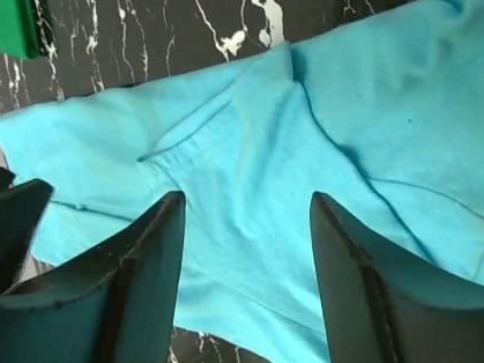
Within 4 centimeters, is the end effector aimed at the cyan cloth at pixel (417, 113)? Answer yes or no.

no

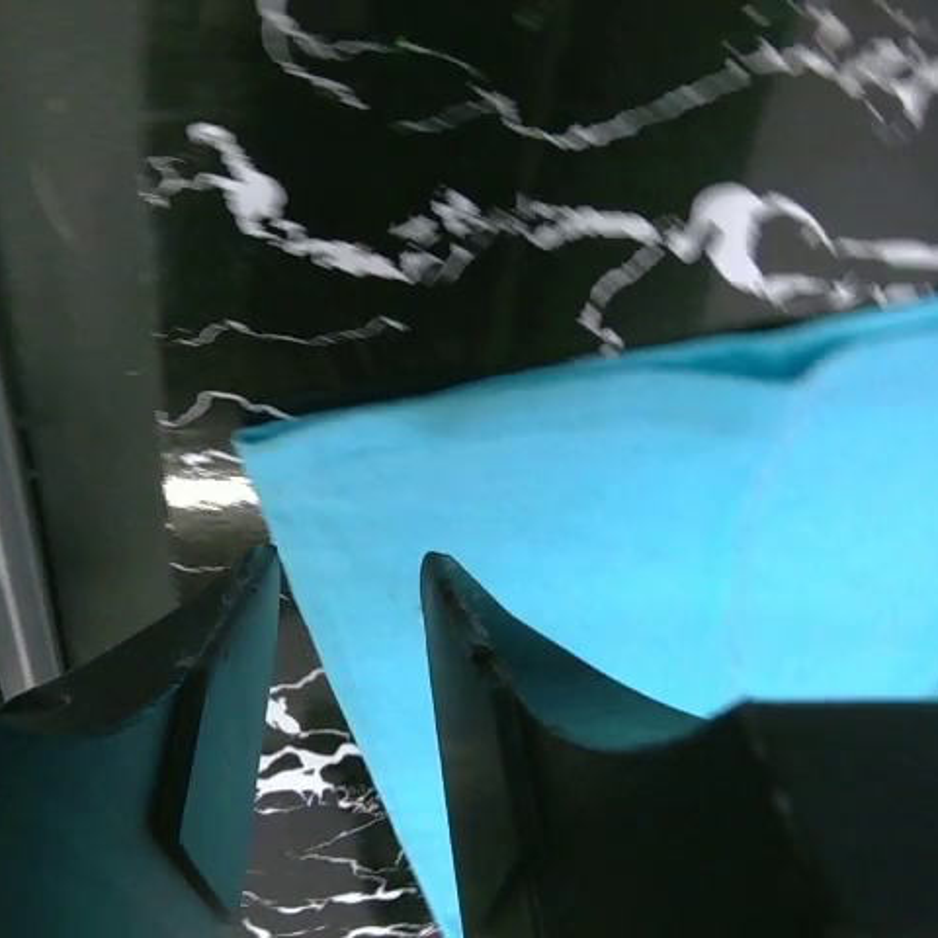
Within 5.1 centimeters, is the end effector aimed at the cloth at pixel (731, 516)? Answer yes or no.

no

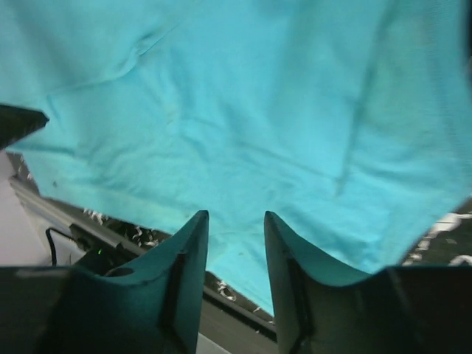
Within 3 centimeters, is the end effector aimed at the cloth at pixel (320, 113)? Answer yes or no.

no

